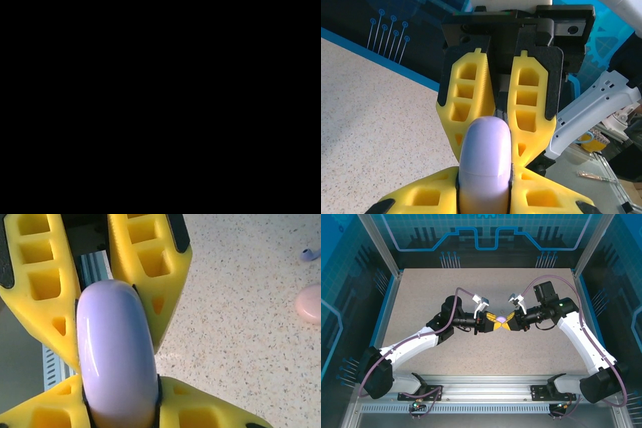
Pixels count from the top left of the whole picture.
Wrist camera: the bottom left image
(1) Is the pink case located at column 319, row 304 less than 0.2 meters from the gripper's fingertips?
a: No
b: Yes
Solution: a: No
